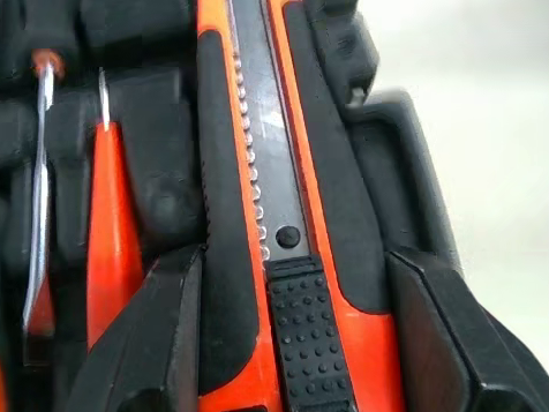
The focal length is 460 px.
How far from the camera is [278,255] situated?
0.100 metres

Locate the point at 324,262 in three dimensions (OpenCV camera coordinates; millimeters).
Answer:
(10, 12, 95)

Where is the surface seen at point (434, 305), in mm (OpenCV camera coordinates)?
(26, 16, 75)

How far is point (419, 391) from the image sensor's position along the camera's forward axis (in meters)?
0.076

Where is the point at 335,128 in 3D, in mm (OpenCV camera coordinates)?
(14, -18, 111)

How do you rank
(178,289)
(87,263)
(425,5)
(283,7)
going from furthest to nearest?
(425,5), (283,7), (87,263), (178,289)

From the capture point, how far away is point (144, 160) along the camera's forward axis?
0.112 metres

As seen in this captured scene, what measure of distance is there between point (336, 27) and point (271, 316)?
0.078 metres

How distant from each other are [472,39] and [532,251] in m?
0.077

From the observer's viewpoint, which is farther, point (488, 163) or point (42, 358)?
point (488, 163)

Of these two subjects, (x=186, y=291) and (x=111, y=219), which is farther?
(x=111, y=219)

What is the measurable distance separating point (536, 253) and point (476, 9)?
0.296ft

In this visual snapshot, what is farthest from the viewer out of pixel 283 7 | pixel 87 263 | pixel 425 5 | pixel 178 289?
pixel 425 5

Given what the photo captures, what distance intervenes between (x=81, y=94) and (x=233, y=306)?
0.078 metres

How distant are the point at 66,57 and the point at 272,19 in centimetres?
6.4

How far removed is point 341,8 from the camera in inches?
4.93

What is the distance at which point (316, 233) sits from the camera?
98 mm

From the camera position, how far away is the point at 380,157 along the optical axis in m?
0.110

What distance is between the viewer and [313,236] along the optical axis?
0.325 feet

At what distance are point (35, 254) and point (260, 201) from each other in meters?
0.055

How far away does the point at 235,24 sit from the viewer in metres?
0.131

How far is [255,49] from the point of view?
0.127 m

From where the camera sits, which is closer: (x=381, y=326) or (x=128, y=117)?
(x=381, y=326)
